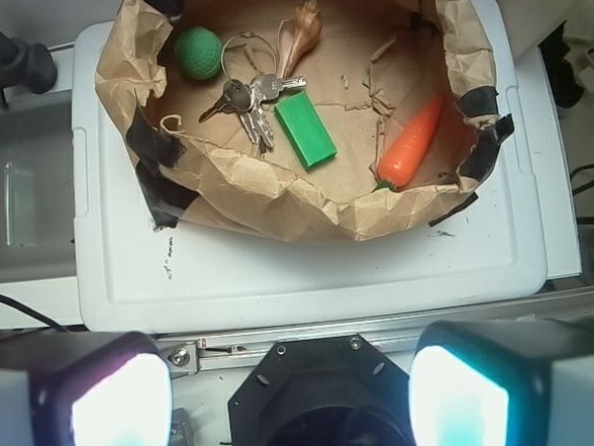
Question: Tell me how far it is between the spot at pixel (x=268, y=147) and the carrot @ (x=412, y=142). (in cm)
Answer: 12.2

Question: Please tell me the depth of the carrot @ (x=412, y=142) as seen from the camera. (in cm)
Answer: 28.1

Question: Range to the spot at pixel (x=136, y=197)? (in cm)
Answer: 29.6

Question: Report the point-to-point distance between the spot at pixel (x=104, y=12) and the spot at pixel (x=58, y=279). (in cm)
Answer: 26.5

